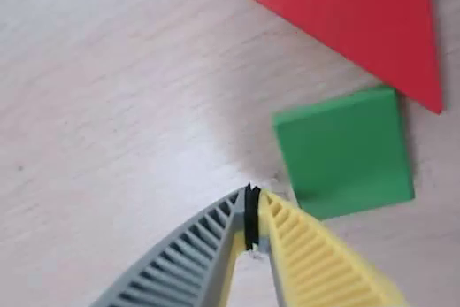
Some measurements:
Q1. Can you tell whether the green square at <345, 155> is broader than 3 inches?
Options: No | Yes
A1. No

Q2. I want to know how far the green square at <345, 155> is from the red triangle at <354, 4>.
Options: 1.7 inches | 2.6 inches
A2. 1.7 inches

